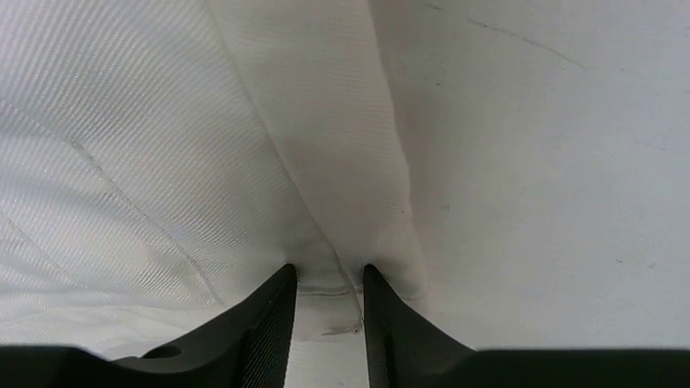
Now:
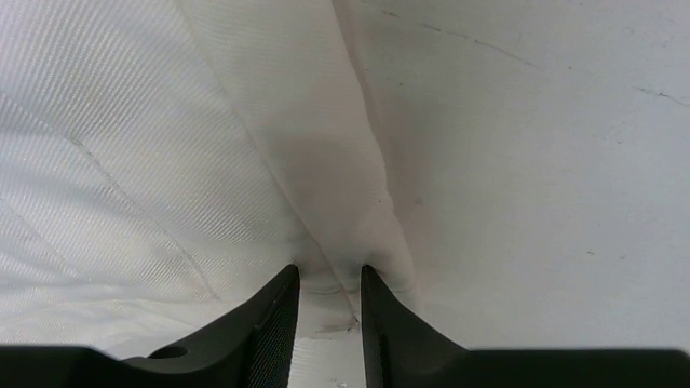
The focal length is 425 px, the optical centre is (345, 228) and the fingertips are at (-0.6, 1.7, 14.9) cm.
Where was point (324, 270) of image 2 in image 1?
[332, 272]
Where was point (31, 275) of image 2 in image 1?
[21, 281]
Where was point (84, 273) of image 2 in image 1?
[80, 280]
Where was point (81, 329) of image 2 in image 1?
[72, 333]
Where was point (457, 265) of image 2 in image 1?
[473, 272]
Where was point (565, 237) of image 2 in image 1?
[590, 245]
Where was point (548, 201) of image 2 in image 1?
[577, 208]
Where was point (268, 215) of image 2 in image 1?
[282, 222]
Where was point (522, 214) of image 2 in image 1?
[547, 221]
